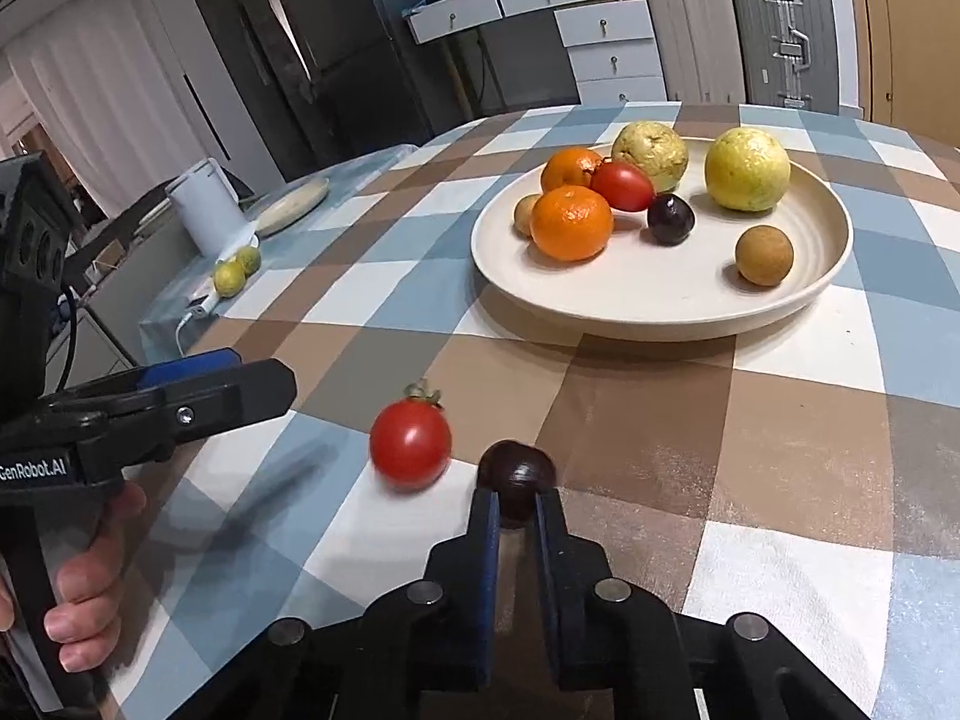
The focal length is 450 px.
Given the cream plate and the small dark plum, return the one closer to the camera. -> the small dark plum
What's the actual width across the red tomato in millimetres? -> 31 millimetres
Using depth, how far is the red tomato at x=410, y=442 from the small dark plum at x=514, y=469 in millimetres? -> 38 millimetres
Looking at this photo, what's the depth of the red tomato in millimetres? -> 147 millimetres
